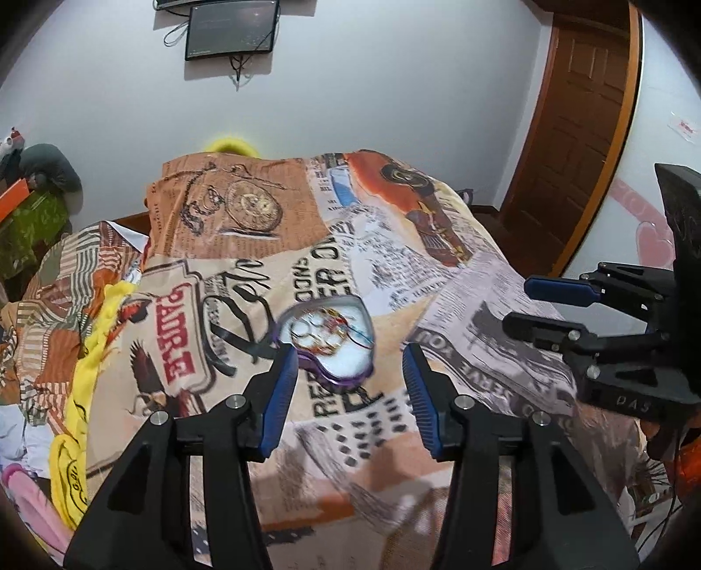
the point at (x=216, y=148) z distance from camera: 107.0 centimeters.
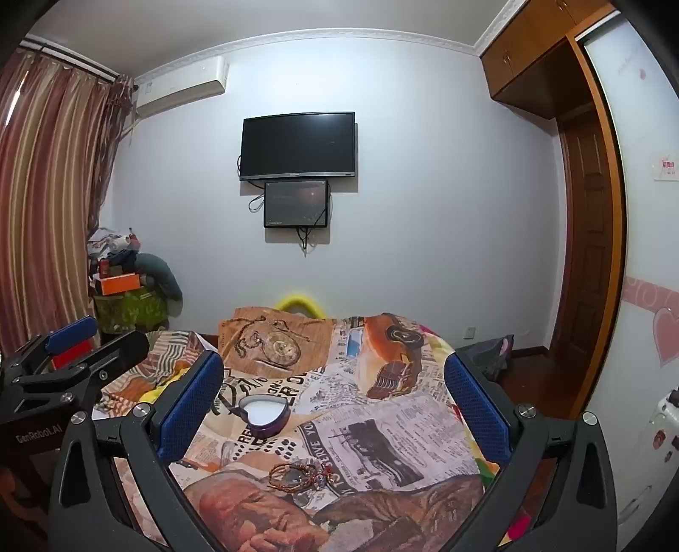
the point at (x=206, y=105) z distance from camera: 148.1 centimeters.
